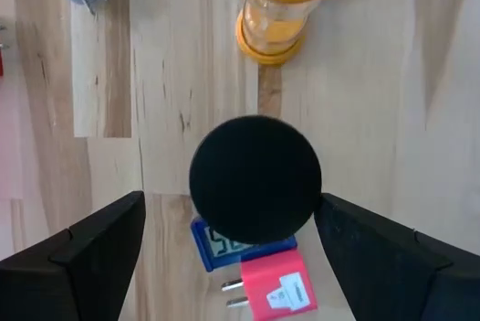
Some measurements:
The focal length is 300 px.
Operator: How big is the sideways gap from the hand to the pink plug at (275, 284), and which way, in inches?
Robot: right 1.3
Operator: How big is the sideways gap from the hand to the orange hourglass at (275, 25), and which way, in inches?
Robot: right 0.9
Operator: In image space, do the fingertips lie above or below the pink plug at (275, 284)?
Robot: Above.
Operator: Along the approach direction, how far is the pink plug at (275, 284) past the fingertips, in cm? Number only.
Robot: 4.1
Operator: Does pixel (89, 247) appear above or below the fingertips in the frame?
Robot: Below.
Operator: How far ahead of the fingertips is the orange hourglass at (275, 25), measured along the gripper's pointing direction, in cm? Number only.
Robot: 5.4
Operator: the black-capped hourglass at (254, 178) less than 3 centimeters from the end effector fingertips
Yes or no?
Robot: Yes.
